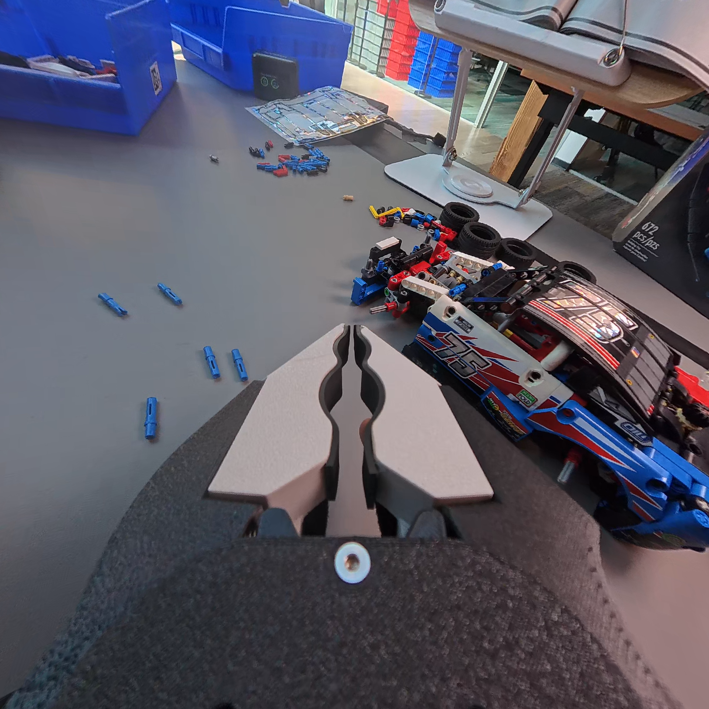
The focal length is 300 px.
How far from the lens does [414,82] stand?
403.4 cm

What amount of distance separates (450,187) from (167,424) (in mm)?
447

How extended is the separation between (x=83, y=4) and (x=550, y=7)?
0.64m

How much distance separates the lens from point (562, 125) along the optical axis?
0.33 meters

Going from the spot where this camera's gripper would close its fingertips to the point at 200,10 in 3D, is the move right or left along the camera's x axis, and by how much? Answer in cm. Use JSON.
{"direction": "left", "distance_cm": 29.9}

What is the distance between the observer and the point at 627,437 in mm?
157

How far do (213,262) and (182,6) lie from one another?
682 mm

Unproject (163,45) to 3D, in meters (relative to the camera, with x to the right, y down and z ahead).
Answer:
(-0.283, -0.457, 0.441)

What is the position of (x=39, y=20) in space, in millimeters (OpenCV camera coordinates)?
(-471, -499, 445)

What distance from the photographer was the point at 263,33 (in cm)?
50.7

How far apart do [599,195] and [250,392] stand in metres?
3.75

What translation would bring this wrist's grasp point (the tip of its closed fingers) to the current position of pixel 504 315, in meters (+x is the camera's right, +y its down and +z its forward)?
(0.098, -0.011, 0.041)

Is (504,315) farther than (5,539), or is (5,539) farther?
(504,315)

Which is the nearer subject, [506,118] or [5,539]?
[5,539]

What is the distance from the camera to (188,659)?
40mm

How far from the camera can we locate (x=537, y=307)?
0.18m

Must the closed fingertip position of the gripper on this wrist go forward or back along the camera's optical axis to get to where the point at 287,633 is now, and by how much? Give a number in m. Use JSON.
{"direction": "back", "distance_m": 0.111}

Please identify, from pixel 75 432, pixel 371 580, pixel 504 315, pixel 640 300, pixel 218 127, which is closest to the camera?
pixel 371 580

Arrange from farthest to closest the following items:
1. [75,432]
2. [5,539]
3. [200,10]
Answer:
[200,10] > [75,432] > [5,539]

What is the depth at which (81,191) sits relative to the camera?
28.2cm

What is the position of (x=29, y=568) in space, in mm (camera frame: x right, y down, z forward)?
(-133, 88, 122)

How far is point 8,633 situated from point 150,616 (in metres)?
0.14

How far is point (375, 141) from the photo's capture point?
507mm

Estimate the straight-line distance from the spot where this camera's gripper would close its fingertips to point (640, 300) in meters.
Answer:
0.38

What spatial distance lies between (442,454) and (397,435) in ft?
0.04

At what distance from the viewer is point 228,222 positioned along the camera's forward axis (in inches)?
11.55

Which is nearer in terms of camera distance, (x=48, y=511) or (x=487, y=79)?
(x=48, y=511)
